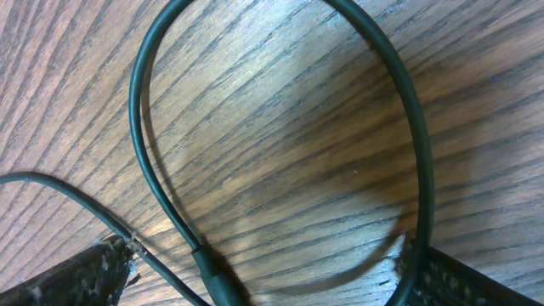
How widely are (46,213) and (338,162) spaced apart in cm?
16.4

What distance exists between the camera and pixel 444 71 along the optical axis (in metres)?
0.077

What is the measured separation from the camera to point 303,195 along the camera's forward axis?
10.1 cm

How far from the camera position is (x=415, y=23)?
2.97 inches

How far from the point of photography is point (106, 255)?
79 mm

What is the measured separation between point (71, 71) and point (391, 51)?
0.414ft

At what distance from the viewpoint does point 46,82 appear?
12.4cm

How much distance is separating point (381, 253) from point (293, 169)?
4.4 cm

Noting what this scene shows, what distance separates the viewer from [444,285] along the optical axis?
0.073 metres

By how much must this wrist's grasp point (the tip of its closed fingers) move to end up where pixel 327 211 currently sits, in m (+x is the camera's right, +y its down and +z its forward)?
(0.021, -0.013, 0.005)

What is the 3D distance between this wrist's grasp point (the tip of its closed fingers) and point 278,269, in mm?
26

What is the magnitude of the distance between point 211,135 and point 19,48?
10.0cm

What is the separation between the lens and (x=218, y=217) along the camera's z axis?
11.7 cm

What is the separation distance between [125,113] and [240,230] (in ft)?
0.226

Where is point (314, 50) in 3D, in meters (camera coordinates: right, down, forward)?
(0.014, -0.031, 0.085)

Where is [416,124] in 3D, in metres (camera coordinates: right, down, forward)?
(0.043, -0.008, 0.081)

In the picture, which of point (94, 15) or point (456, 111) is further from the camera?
point (94, 15)

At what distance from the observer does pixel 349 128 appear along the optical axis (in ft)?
0.293

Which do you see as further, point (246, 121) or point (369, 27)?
point (246, 121)

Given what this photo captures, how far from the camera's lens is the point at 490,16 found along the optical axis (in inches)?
2.76

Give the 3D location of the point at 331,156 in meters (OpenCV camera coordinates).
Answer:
(0.021, 0.002, 0.094)

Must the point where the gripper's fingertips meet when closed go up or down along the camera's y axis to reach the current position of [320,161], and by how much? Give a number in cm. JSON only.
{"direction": "up", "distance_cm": 3.1}

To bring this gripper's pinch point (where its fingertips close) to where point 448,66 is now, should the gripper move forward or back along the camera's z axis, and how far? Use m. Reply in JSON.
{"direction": "back", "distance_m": 0.019}
